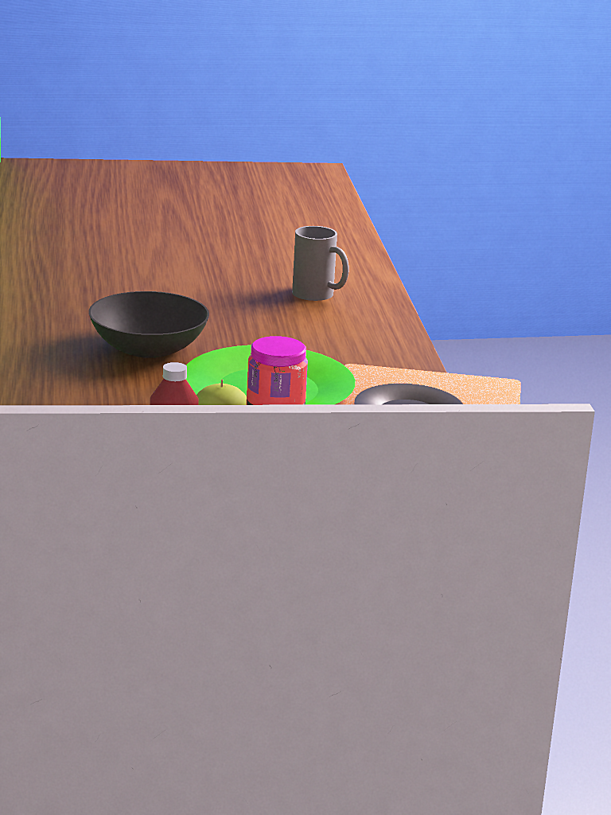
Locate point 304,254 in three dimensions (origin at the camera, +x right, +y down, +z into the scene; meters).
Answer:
(-0.002, -0.246, 2.793)

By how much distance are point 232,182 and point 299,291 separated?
0.63 metres

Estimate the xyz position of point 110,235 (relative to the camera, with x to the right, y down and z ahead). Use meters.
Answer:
(-0.342, -0.301, 3.060)

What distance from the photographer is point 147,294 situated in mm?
2658

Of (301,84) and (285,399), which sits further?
(301,84)

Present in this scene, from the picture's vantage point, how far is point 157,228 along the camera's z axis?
3.11 m

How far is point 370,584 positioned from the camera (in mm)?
1944

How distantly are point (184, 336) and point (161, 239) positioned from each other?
57.2 centimetres

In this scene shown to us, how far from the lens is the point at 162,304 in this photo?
2658mm

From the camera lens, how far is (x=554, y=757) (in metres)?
3.21

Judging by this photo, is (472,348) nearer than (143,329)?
No

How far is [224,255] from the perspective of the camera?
3.00 meters

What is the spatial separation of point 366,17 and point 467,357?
1001 mm

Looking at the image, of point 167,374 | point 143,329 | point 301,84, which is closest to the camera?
point 167,374

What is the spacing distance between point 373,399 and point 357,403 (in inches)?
1.29

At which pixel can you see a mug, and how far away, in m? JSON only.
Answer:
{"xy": [317, 263], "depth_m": 2.794}

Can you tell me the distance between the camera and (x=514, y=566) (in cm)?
195.7

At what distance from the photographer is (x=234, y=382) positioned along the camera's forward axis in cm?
248.4
